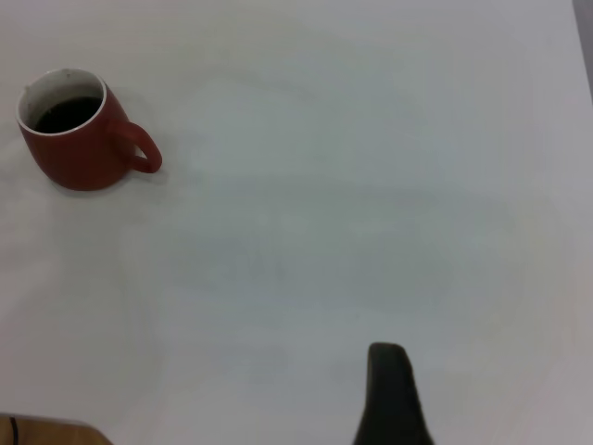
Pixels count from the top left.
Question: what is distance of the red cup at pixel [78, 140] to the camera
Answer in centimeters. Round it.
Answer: 49 cm

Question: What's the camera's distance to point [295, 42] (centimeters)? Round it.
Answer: 66 cm

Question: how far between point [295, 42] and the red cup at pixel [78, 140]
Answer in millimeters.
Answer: 285 mm

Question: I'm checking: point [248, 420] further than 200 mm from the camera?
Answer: Yep

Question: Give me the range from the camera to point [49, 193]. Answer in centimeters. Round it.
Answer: 56 cm

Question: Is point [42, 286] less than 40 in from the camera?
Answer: Yep

